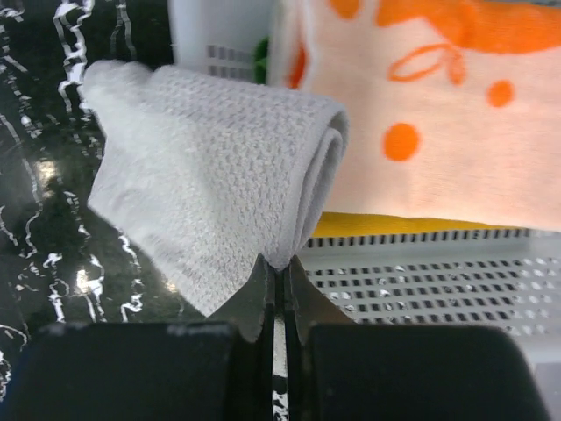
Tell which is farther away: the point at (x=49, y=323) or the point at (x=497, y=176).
the point at (x=49, y=323)
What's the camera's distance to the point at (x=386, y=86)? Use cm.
19.9 centimetres
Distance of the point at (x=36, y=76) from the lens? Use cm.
27.8 centimetres
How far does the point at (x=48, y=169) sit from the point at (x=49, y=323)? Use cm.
17.2 centimetres
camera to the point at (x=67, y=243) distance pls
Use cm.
33.0 centimetres
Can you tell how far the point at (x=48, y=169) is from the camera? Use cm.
30.5 centimetres
